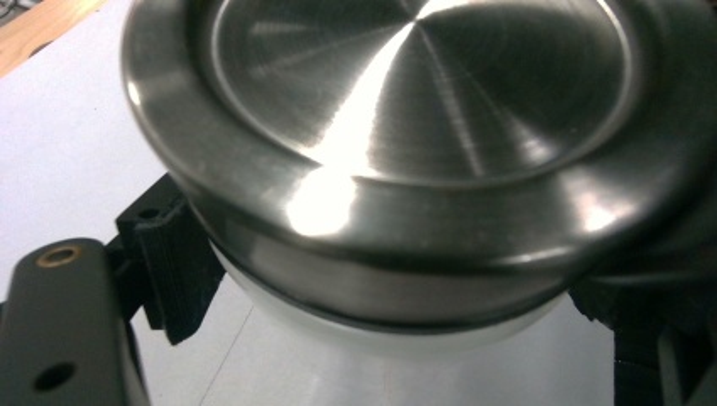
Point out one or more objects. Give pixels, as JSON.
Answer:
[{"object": "white jar", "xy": [386, 269]}]

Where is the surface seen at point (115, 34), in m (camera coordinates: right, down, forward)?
(-0.236, -0.164, 0.353)

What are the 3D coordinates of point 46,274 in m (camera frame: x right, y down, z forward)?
(-0.055, 0.013, 0.064)

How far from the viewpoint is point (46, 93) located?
30.8cm

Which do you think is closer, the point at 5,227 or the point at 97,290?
the point at 97,290

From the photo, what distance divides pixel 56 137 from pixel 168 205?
0.29m

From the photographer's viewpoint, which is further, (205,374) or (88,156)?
(88,156)

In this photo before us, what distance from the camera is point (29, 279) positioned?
0.06m

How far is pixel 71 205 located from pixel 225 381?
0.17 metres

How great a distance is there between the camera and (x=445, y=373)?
7.81 inches

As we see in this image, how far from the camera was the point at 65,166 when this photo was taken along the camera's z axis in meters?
0.27

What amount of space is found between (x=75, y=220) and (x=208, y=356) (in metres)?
0.14

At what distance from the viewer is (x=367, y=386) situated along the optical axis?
194 millimetres

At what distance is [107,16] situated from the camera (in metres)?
0.37

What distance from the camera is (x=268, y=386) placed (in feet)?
0.63

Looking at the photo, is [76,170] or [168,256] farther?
[76,170]

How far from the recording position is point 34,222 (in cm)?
24.3

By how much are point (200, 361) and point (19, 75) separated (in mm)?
314
